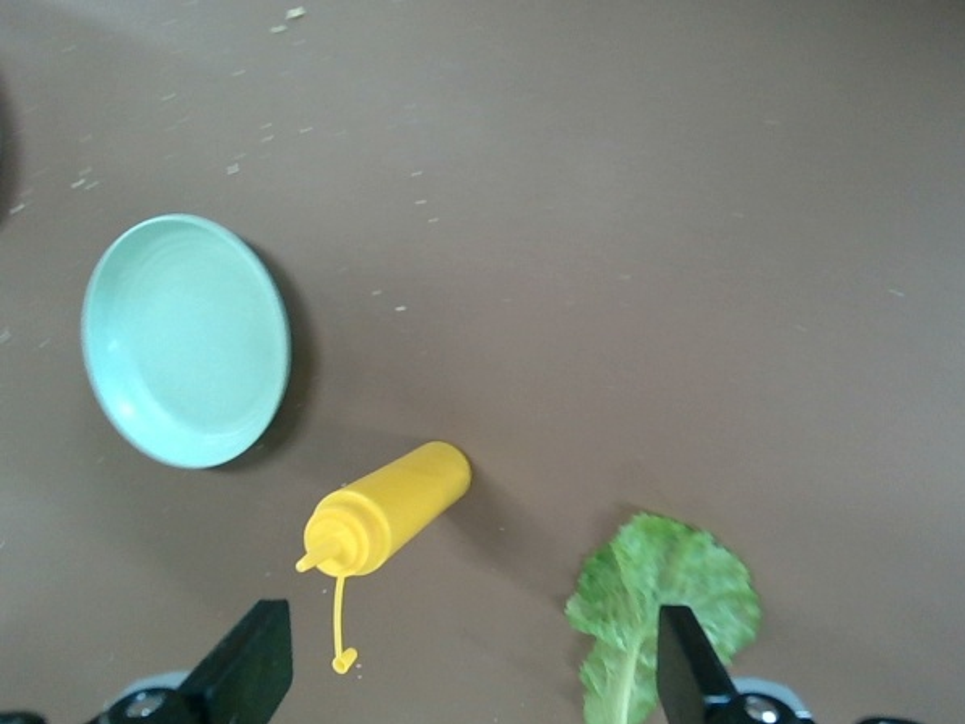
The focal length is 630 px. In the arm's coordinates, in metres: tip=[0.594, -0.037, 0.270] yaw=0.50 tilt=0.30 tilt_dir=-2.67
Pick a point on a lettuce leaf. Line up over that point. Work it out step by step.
Lettuce leaf: at (658, 561)
Going straight down, the gripper lands at: (622, 435)
Offset right in the image ≈ 0.027 m
Offset up in the image ≈ -0.080 m
Image right, in the arm's axes = (cos(yaw), sin(yaw)) = (cos(0.50), sin(0.50)) = (0.878, 0.479)
Image up, in the arm's axes = (-sin(yaw), cos(yaw)) = (-0.479, 0.878)
Move = offset right · image right + offset up · image up = 0.027 · (0.878, 0.479) + (-0.080) · (-0.479, 0.878) = (0.062, -0.057) m
Goal = tip + move = (0.594, -0.037) + (0.062, -0.057) = (0.656, -0.094) m
Length of the move = √(0.062² + (-0.057)²) = 0.084 m
Lined up before moving (within 0.02 m)? 0.084 ≥ 0.02, so no
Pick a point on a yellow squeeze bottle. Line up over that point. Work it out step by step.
Yellow squeeze bottle: at (367, 517)
Going straight down, the gripper lands at: (622, 435)
Offset right in the image ≈ -0.113 m
Offset up in the image ≈ -0.024 m
Image right, in the arm's axes = (cos(yaw), sin(yaw)) = (cos(0.50), sin(0.50)) = (0.878, 0.479)
Image up, in the arm's axes = (-sin(yaw), cos(yaw)) = (-0.479, 0.878)
Move = offset right · image right + offset up · image up = -0.113 · (0.878, 0.479) + (-0.024) · (-0.479, 0.878) = (-0.088, -0.075) m
Goal = tip + move = (0.594, -0.037) + (-0.088, -0.075) = (0.506, -0.112) m
Length of the move = √((-0.088)² + (-0.075)²) = 0.116 m
Lined up before moving (within 0.02 m)? 0.116 ≥ 0.02, so no
